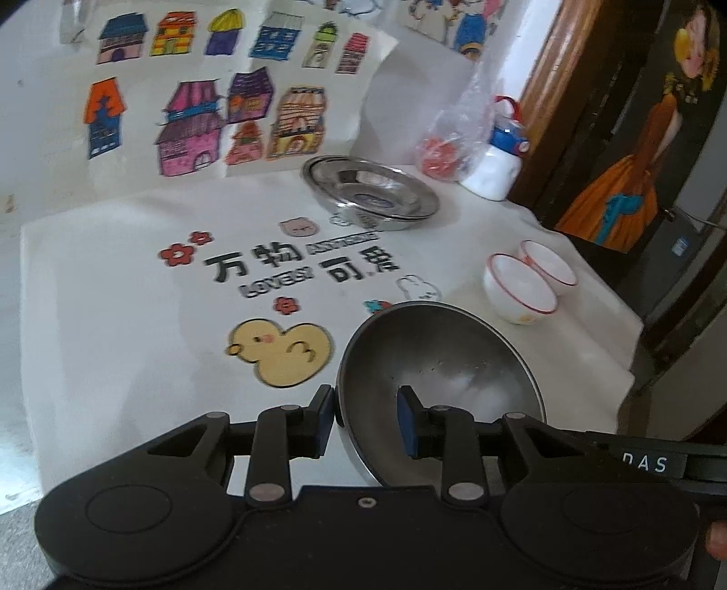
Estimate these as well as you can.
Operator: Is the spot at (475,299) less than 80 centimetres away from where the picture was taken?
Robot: yes
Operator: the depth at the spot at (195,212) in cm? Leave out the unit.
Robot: 29.1
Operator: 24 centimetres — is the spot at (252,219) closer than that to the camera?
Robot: no
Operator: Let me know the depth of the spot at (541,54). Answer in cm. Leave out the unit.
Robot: 45.0
